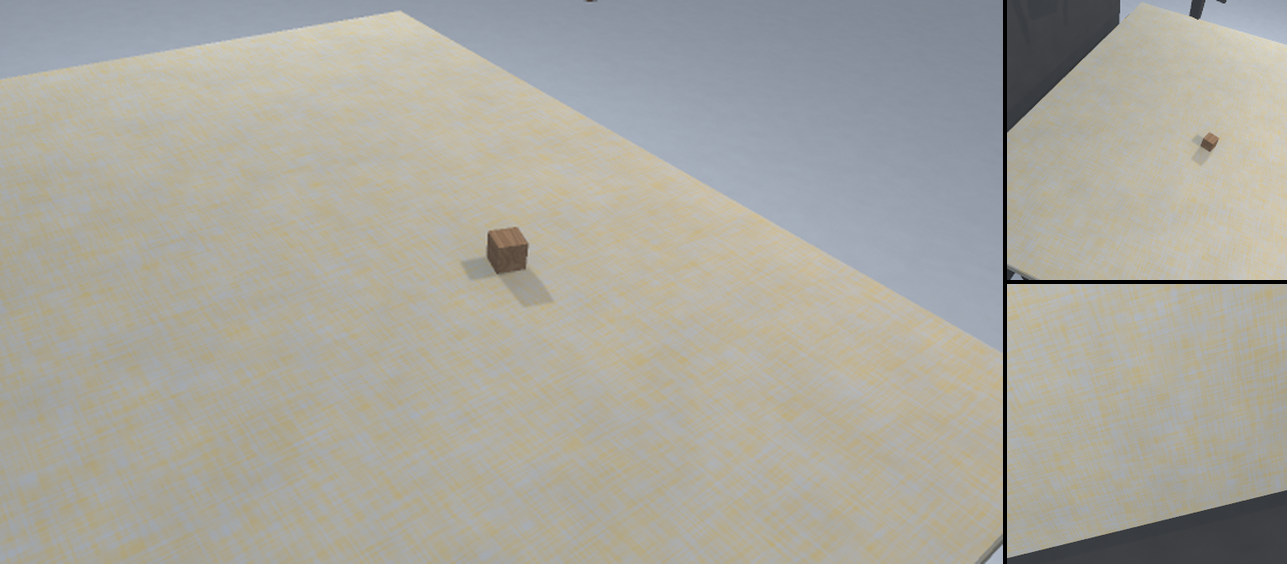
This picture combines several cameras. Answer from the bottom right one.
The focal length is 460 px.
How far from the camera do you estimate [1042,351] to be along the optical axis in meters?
0.39

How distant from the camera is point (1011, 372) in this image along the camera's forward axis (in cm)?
39.4

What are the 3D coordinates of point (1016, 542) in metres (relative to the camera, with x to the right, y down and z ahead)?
(-0.149, 0.135, 0.519)

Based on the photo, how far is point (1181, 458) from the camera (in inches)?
18.56

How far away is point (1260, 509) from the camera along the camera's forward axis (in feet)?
2.04

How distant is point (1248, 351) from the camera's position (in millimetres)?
408

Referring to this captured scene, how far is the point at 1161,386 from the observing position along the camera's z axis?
418 millimetres

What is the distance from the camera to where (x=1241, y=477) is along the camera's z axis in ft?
1.62

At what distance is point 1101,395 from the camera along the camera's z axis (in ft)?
1.37

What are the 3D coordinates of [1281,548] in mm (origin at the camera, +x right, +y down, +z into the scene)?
(162, 150, 567)

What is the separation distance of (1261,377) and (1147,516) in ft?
0.66

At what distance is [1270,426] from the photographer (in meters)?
0.46

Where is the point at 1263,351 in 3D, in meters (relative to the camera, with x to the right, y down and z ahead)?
(0.102, -0.063, 0.409)
